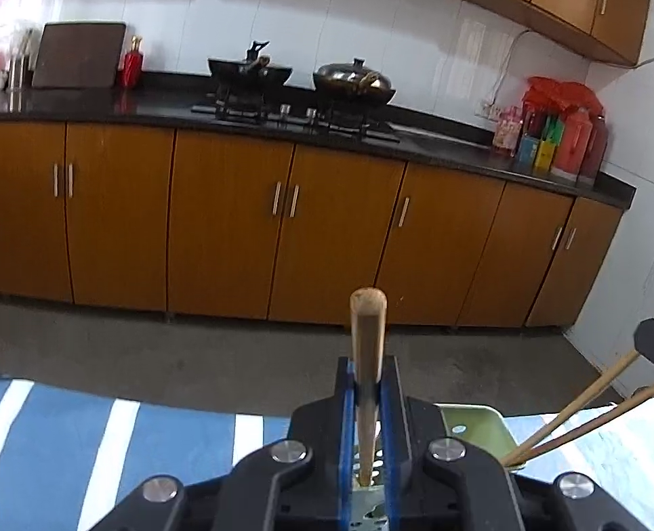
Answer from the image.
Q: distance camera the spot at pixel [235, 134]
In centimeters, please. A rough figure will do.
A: Around 122 cm.
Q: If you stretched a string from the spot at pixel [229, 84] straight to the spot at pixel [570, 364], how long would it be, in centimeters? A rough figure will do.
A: Around 193 cm.
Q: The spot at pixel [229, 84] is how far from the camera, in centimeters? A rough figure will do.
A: Around 135 cm.
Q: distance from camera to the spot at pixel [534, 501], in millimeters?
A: Around 65 mm.
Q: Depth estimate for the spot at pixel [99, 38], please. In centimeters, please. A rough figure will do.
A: Around 139 cm.
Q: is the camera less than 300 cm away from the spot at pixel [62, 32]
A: Yes.
